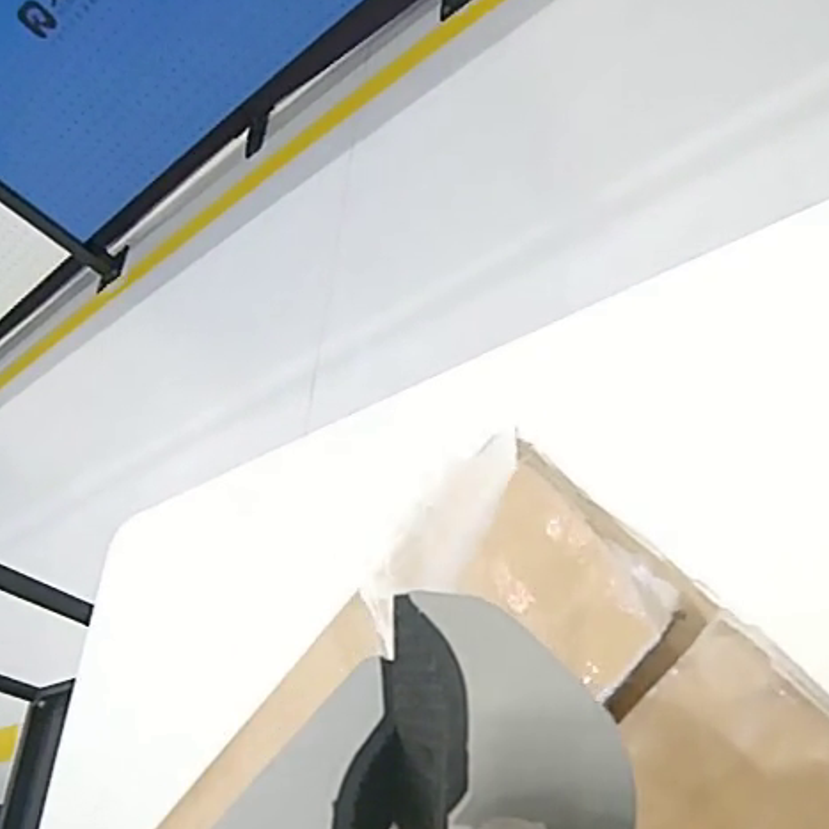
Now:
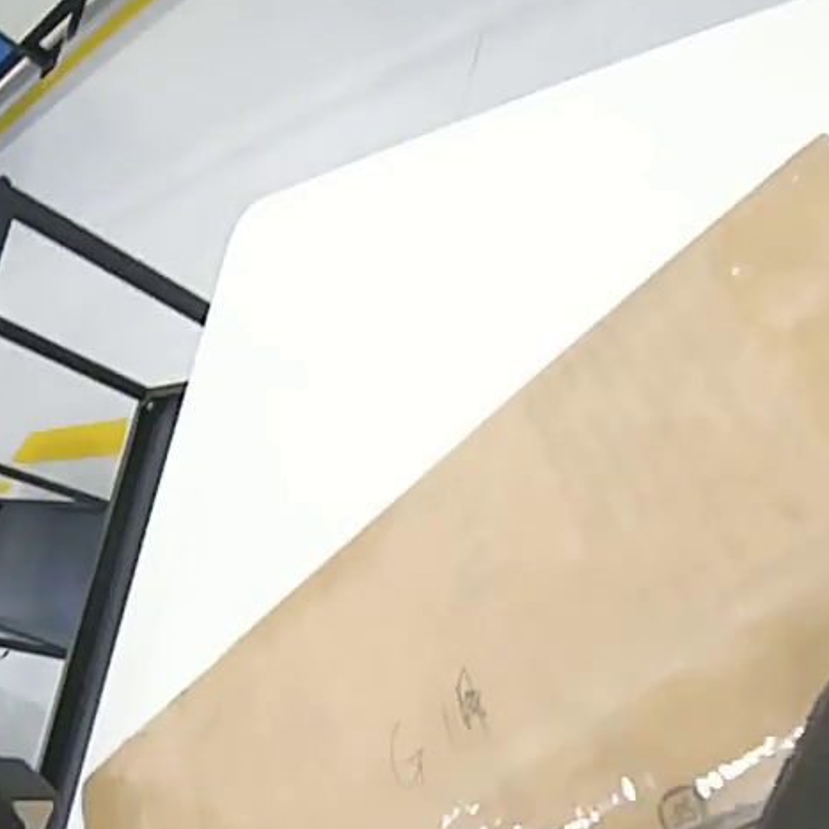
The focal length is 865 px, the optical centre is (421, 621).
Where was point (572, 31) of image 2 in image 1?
[397, 352]
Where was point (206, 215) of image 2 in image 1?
[88, 533]
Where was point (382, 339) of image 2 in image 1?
[249, 611]
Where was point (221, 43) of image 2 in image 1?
[96, 388]
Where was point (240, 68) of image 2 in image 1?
[115, 407]
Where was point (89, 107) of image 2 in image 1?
out of view
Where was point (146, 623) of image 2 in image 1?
out of view
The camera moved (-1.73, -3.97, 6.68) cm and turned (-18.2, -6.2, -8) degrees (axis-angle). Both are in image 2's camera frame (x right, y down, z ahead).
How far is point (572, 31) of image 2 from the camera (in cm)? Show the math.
Same point in image 1: (397, 352)
Lens distortion: too large to triangulate
Estimated depth ≈ 123.4 cm
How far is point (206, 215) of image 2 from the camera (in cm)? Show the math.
Same point in image 1: (88, 533)
Lens distortion: too large to triangulate
Estimated depth ≈ 187.1 cm
